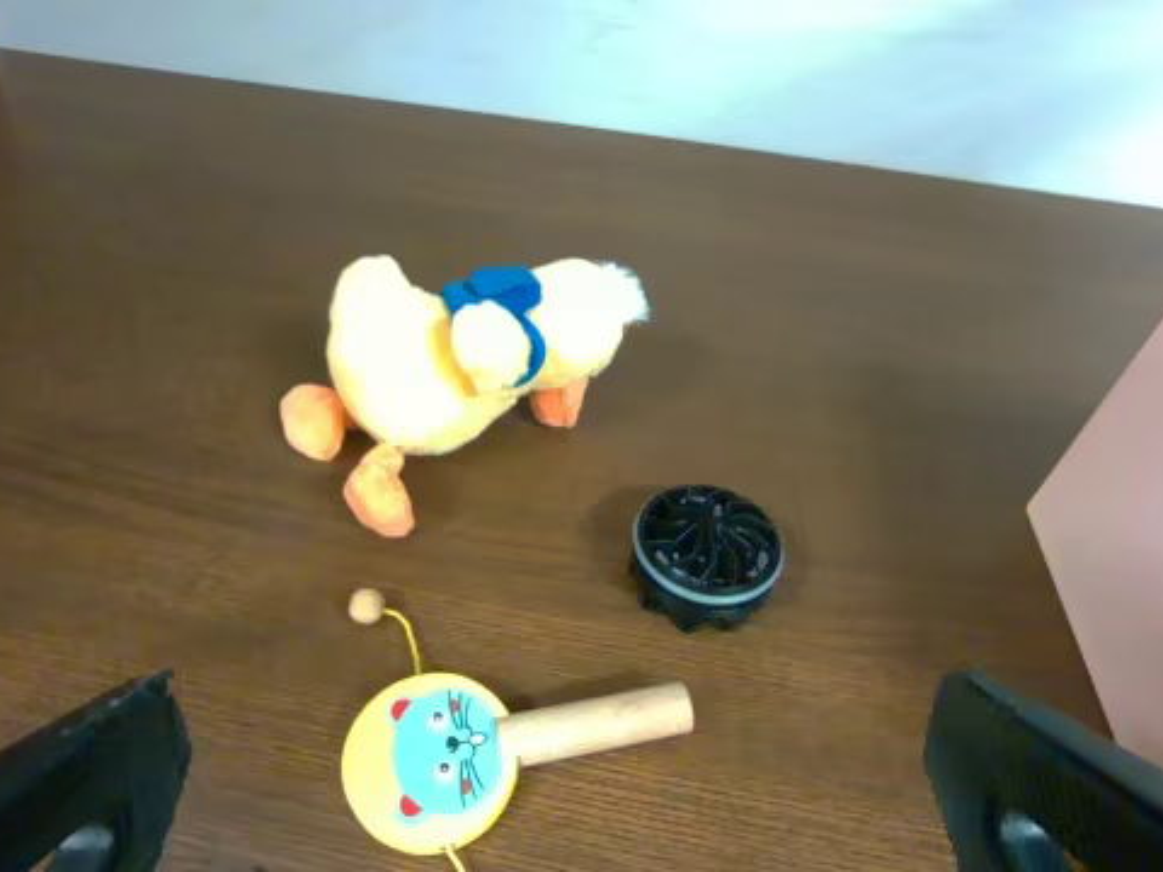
The spot occupied by the yellow plush duck at pixel (444, 354) is where the black round wheel-like toy at pixel (708, 560) needs to end up; what move in the camera's left/right, up/down and forward/back directions gets it there? I need it in centimetres. Positive means right and up and forward.
=> -9.1, 7.1, 1.4
Quick one: the black round wheel-like toy at pixel (708, 560) wider than 2cm? Write 1 for yes and 0 for no.
=> 1
